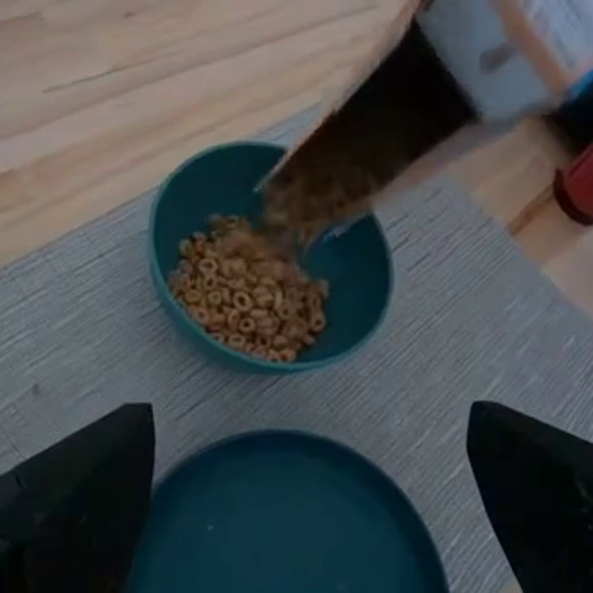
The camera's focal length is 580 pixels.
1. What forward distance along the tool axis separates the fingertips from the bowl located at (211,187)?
26.9 centimetres more.
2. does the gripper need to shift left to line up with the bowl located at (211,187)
yes
